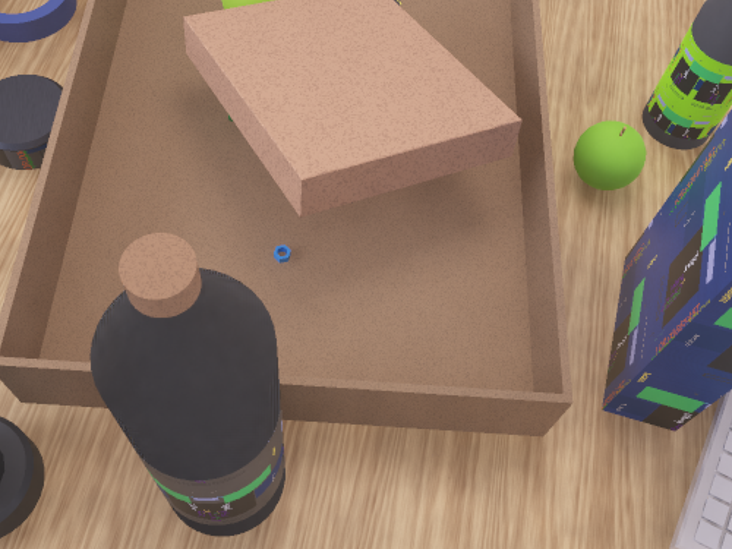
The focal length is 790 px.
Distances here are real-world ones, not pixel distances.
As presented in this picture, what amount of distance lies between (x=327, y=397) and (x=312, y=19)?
0.34 metres

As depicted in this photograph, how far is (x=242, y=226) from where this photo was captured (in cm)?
68.1

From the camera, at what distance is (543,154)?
0.65 meters

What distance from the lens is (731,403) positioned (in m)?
0.62

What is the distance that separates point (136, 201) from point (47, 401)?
19.1cm

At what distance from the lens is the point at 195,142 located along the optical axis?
2.363ft

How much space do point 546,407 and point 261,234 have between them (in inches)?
10.97

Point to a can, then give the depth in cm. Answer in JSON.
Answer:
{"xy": [16, 119], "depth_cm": 67.9}

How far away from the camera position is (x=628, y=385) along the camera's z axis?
1.894ft

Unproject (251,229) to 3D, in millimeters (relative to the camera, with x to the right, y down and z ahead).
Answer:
(-98, -39, 680)

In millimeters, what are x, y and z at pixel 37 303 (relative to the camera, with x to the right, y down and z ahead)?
(-251, 22, 599)

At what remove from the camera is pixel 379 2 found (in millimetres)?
734

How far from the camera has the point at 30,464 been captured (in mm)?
538

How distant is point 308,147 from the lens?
574 mm

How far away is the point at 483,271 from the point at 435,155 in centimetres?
12.4
